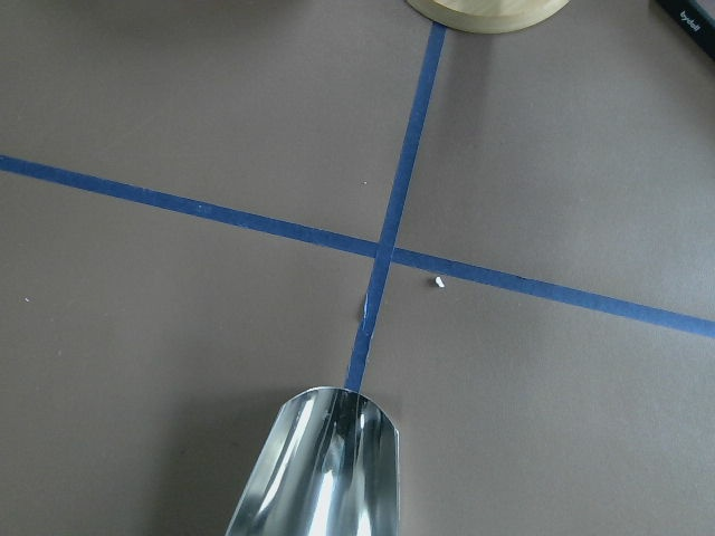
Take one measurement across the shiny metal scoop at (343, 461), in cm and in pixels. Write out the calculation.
Physical size ≈ 8.2 cm
Endpoints: (257, 461), (397, 461)
Size in pixels = 397 - 257 = 140 px
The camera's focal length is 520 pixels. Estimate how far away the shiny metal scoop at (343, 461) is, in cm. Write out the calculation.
Depth = focal length * physical size / size in pixels = 520 * 8.2 / 140 = 30.5 cm
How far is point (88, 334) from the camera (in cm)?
32.7
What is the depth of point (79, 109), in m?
0.342
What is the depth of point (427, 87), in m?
0.342
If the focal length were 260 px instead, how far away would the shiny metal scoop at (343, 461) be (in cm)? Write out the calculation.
Depth = focal length * physical size / size in pixels = 260 * 8.2 / 140 = 15.2 cm
